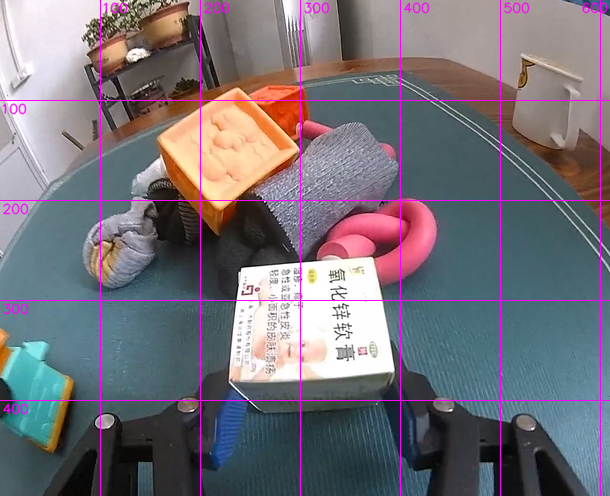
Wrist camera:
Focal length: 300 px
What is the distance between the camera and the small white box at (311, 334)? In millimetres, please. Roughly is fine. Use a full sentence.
Along the camera's viewing axis, the small white box at (311, 334) is 89 mm out.
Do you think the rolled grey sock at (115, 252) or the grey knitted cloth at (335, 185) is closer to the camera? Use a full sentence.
Between the rolled grey sock at (115, 252) and the grey knitted cloth at (335, 185), the one more in the foreground is the grey knitted cloth.
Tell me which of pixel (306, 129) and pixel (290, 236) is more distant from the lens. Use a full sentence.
Depth comparison of pixel (306, 129) and pixel (290, 236): the farther is pixel (306, 129).
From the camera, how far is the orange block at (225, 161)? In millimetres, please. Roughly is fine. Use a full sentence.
The camera sees the orange block at (225, 161) at a depth of 134 mm.
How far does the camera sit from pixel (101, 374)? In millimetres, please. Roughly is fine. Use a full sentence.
Looking through the camera, pixel (101, 374) is about 137 mm away.
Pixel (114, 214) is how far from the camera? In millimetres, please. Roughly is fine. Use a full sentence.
Pixel (114, 214) has a depth from the camera of 263 mm.
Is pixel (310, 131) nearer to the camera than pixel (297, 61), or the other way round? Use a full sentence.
Between pixel (297, 61) and pixel (310, 131), the one closer to the camera is pixel (310, 131).
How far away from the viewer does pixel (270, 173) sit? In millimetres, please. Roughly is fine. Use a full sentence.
In this image, the depth of pixel (270, 173) is roughly 142 mm.
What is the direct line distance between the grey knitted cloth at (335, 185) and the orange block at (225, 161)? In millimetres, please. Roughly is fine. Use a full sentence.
distance from the grey knitted cloth at (335, 185) to the orange block at (225, 161) is roughly 55 mm
